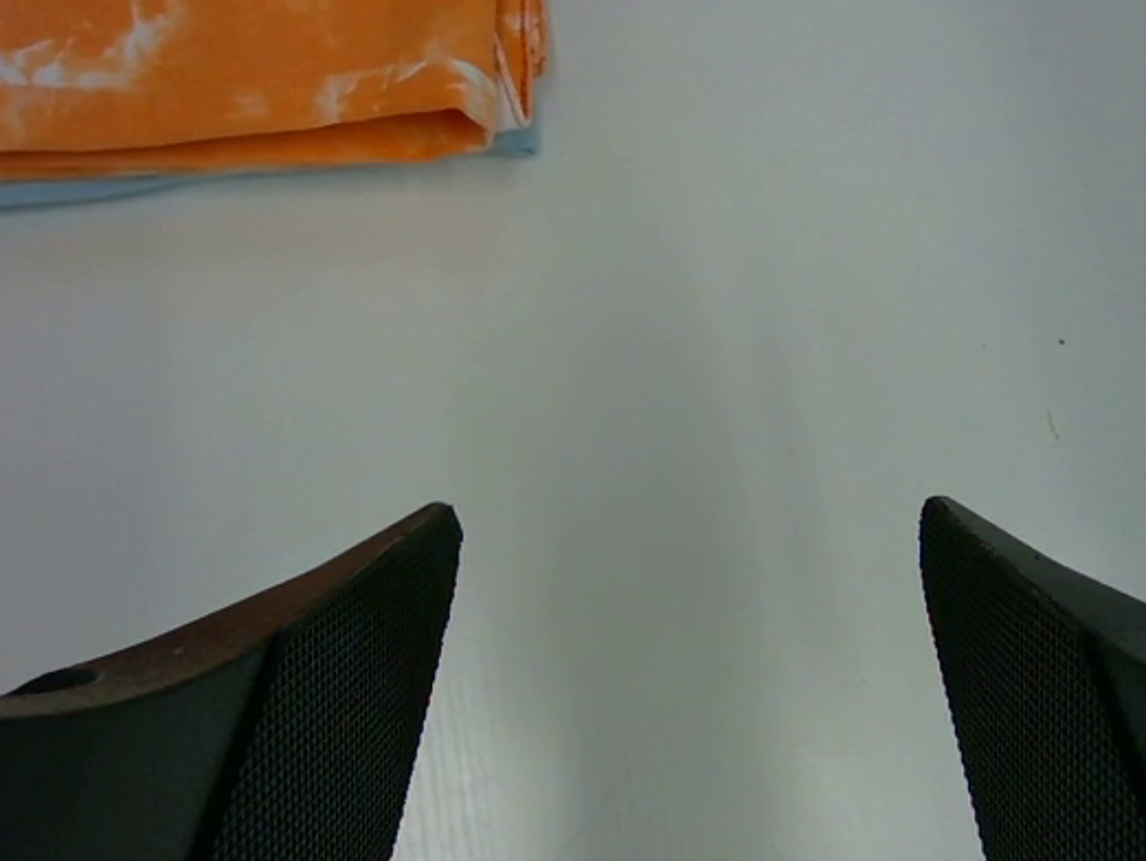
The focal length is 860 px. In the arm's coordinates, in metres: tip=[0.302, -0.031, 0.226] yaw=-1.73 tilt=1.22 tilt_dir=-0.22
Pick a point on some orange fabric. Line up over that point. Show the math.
Orange fabric: pixel (174, 25)
Where the gripper would land: (602, 627)
Offset right in the image ≈ -0.176 m
Offset up in the image ≈ 0.219 m
Image right, in the arm's axes = (cos(yaw), sin(yaw)) = (cos(-1.73), sin(-1.73)) = (-0.159, -0.987)
Image up, in the arm's axes = (-sin(yaw), cos(yaw)) = (0.987, -0.159)
Move = offset right × image right + offset up × image up = -0.176 × (-0.159, -0.987) + 0.219 × (0.987, -0.159) = (0.244, 0.139) m
Target = tip + move = (0.302, -0.031) + (0.244, 0.139) = (0.546, 0.108) m
Distance to move = √(0.244² + 0.139²) = 0.281 m
Lined up before moving (within 0.02 m)? 0.281 ≥ 0.02, so no
